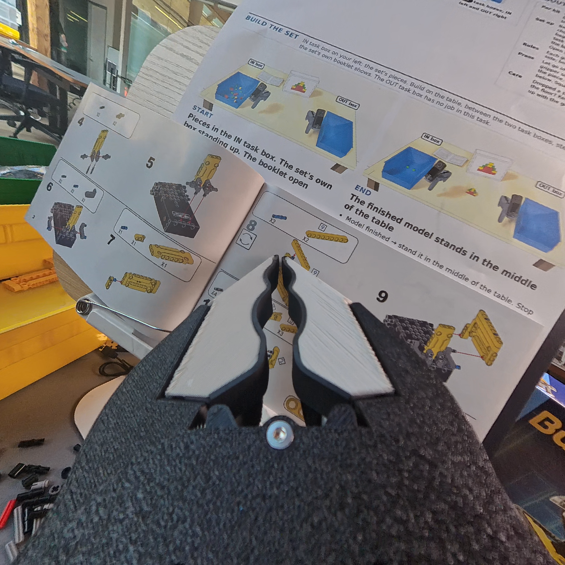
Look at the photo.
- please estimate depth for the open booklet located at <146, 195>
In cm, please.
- roughly 15.8 cm
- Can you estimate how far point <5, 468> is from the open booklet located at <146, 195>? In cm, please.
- roughly 25.8 cm
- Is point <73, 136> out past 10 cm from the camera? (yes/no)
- yes
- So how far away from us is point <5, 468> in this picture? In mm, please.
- roughly 197 mm
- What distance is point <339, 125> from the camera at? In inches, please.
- roughly 6.2 in
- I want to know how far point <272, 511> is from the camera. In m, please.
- roughly 0.041 m
